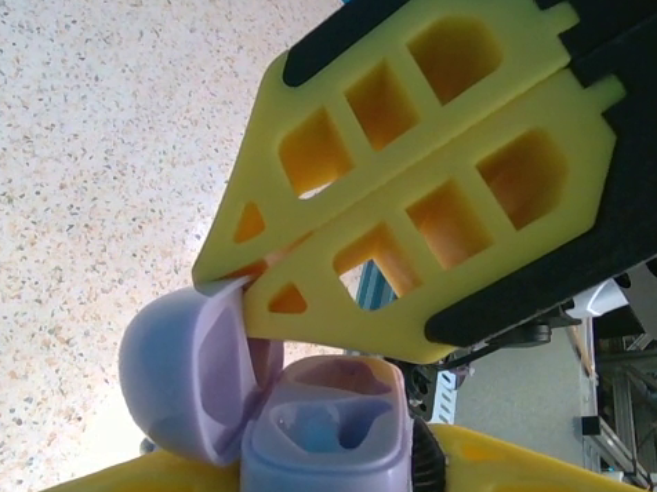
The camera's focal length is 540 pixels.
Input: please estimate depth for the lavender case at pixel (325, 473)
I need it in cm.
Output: 5.5 cm
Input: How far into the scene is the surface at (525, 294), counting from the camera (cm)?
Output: 6.8 cm
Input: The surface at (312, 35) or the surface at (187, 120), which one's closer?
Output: the surface at (312, 35)
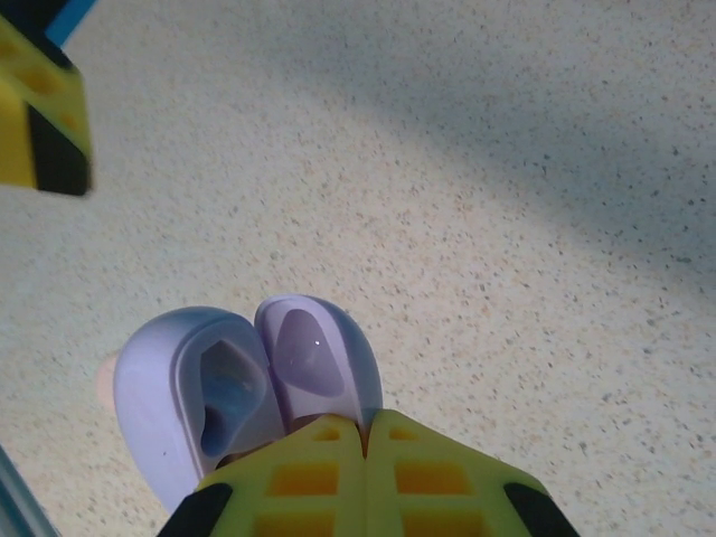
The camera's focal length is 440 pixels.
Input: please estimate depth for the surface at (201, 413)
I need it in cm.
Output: 7.2 cm
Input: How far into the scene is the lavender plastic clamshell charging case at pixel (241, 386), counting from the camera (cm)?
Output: 8.1 cm
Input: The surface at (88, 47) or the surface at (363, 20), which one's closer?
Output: the surface at (363, 20)
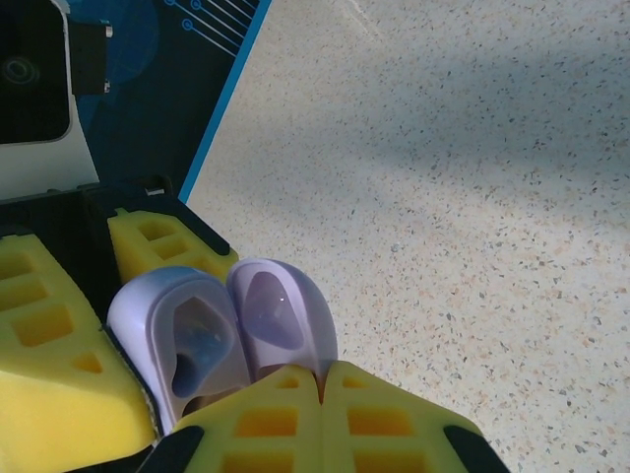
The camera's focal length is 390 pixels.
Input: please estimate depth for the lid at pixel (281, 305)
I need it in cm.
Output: 8.4 cm
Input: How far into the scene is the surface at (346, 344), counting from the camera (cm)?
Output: 32.1 cm
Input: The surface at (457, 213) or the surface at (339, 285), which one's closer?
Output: the surface at (457, 213)
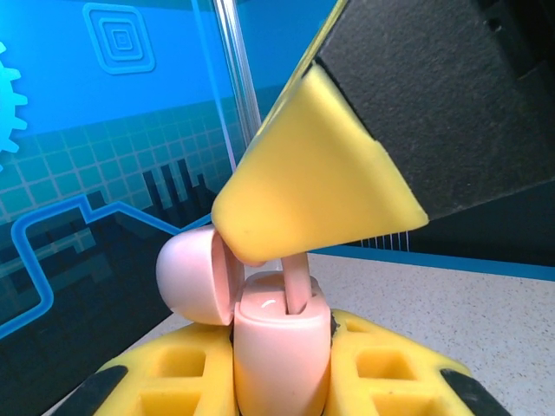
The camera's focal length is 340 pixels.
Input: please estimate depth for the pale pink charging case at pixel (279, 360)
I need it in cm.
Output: 6.0 cm
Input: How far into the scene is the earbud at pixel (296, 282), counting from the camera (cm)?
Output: 7.1 cm
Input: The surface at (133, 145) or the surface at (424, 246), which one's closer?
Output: the surface at (133, 145)
